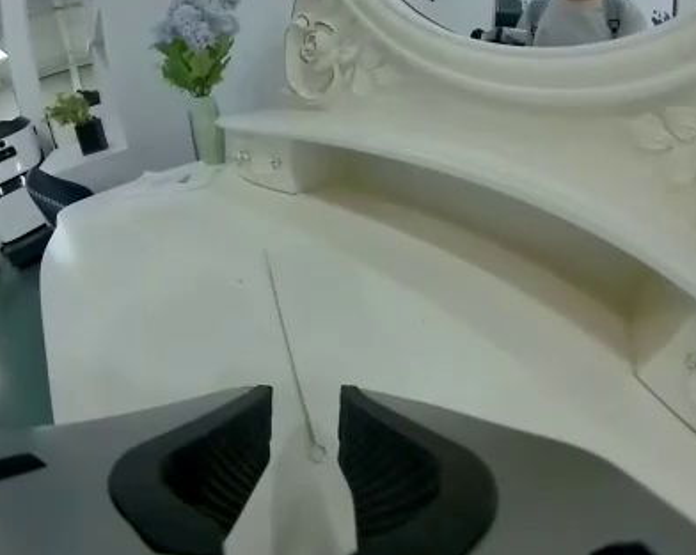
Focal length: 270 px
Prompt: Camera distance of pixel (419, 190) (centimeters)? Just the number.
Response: 32.2

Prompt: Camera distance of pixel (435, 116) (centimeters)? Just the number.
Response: 26.6

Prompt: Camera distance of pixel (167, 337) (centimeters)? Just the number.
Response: 15.4

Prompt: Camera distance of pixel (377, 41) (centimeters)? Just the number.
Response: 25.0

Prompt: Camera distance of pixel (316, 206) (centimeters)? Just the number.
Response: 31.2

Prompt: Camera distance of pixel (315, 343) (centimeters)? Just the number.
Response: 16.5

